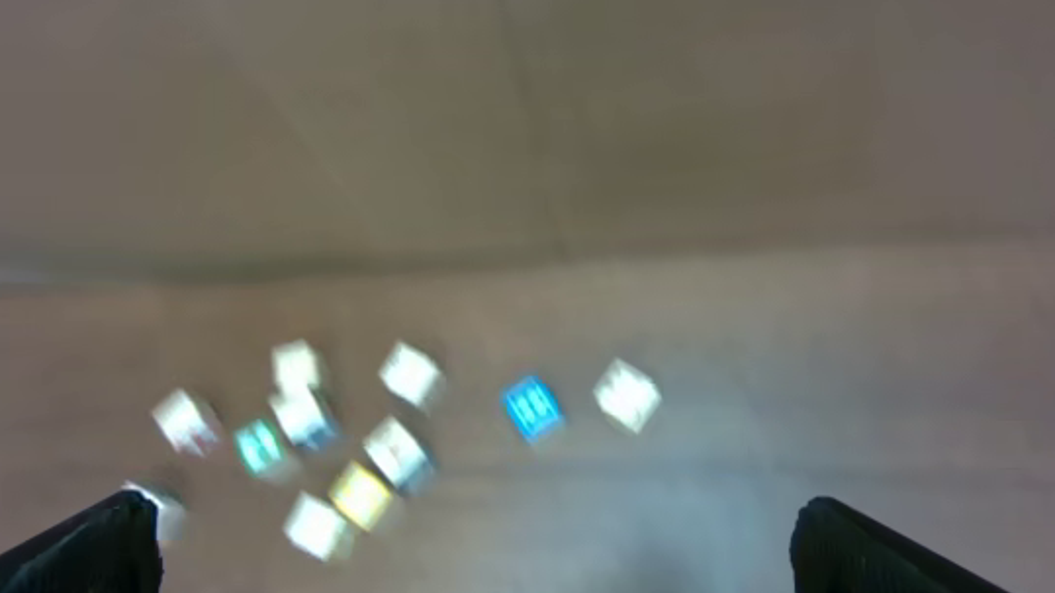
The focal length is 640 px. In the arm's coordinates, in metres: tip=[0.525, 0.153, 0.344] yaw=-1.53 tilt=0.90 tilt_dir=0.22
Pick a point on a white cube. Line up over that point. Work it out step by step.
White cube: pixel (627, 396)
Spot straight below the gripper: (609, 585)
Error right in the image ≈ 0.021 m
Error up in the image ≈ 0.113 m
Image right, in the arm's axes = (cos(yaw), sin(yaw)) = (cos(-1.53), sin(-1.53)) = (0.041, -0.999)
Image up, in the arm's axes = (-sin(yaw), cos(yaw)) = (0.999, 0.041)
Move = error right * image right + error up * image up = 0.021 * (0.041, -0.999) + 0.113 * (0.999, 0.041) = (0.114, -0.016) m
New position = tip + move = (0.525, 0.153) + (0.114, -0.016) = (0.639, 0.137) m
Length of the move = sqrt(0.114^2 + (-0.016)^2) = 0.115 m
Lined up before the move (within 0.02 m)? 0.115 >= 0.02, so no
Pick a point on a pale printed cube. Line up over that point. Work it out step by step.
Pale printed cube: pixel (320, 531)
Spot straight below the gripper: (609, 585)
Error right in the image ≈ -0.189 m
Error up in the image ≈ 0.032 m
Image right, in the arm's axes = (cos(yaw), sin(yaw)) = (cos(-1.53), sin(-1.53)) = (0.041, -0.999)
Image up, in the arm's axes = (-sin(yaw), cos(yaw)) = (0.999, 0.041)
Move = error right * image right + error up * image up = -0.189 * (0.041, -0.999) + 0.032 * (0.999, 0.041) = (0.024, 0.190) m
New position = tip + move = (0.525, 0.153) + (0.024, 0.190) = (0.549, 0.343) m
Length of the move = sqrt(0.024^2 + 0.190^2) = 0.192 m
Lined up before the move (within 0.02 m)? 0.192 >= 0.02, so no
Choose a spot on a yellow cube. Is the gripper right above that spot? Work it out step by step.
Yellow cube: pixel (363, 496)
Spot straight below the gripper: (609, 585)
Error right in the image ≈ -0.160 m
Error up in the image ≈ 0.054 m
Image right, in the arm's axes = (cos(yaw), sin(yaw)) = (cos(-1.53), sin(-1.53)) = (0.041, -0.999)
Image up, in the arm's axes = (-sin(yaw), cos(yaw)) = (0.999, 0.041)
Move = error right * image right + error up * image up = -0.160 * (0.041, -0.999) + 0.054 * (0.999, 0.041) = (0.047, 0.162) m
New position = tip + move = (0.525, 0.153) + (0.047, 0.162) = (0.572, 0.315) m
Length of the move = sqrt(0.047^2 + 0.162^2) = 0.169 m
Lined up (within 0.02 m)? 0.169 >= 0.02, so no
